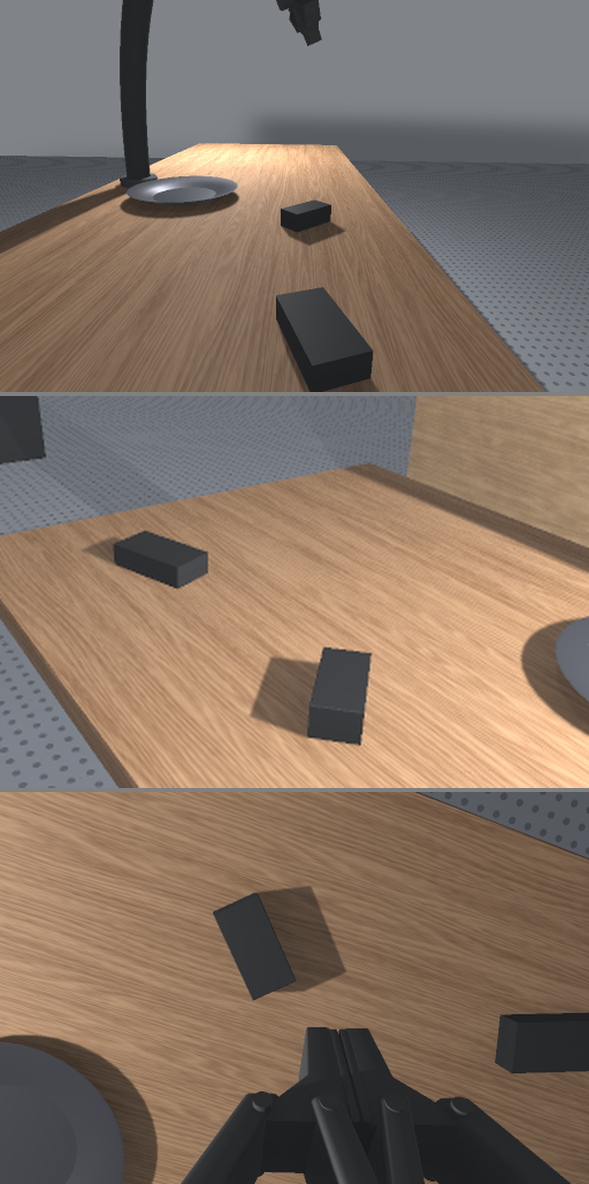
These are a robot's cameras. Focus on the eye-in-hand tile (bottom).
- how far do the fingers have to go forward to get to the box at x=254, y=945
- Approximately 24.8cm.
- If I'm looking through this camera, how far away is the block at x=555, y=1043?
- Approximately 44.1cm.
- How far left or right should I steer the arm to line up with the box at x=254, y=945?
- 1.4cm to the left.
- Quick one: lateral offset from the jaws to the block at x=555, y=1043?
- 28.1cm to the right.
